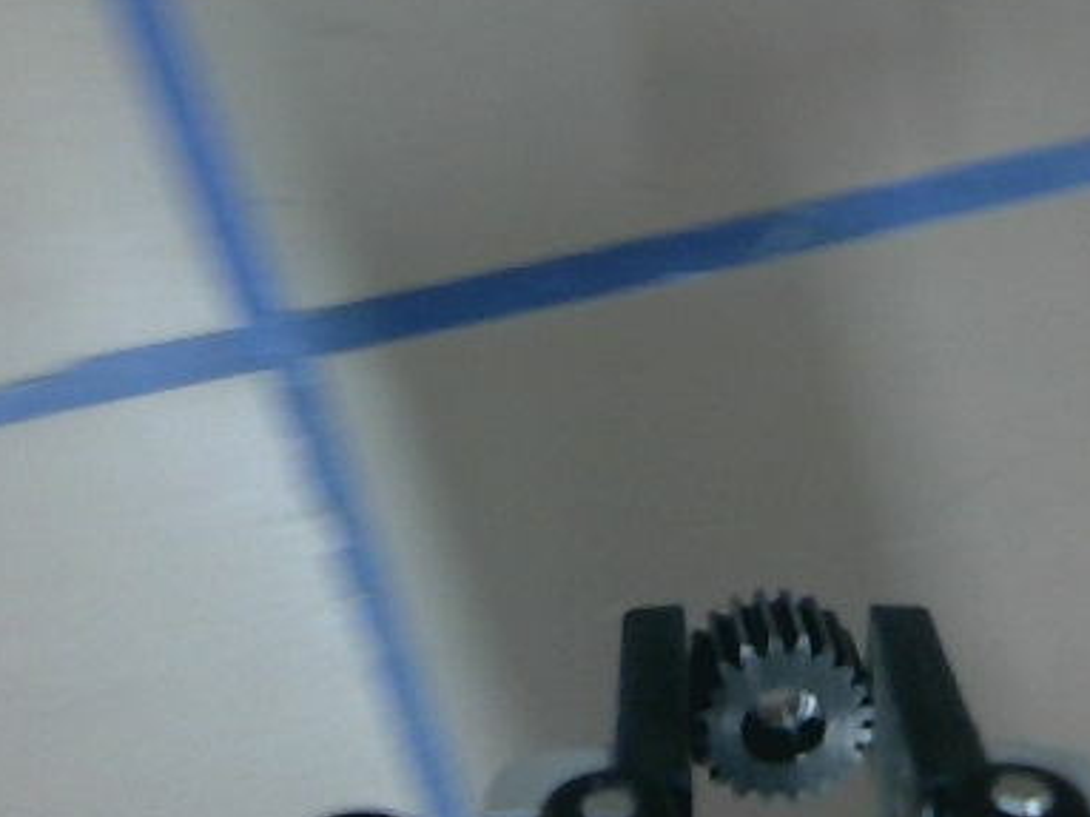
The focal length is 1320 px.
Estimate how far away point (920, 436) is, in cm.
27.1
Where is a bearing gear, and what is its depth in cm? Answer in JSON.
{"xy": [784, 715], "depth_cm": 15.0}
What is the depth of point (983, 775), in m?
0.117
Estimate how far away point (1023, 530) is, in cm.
27.8
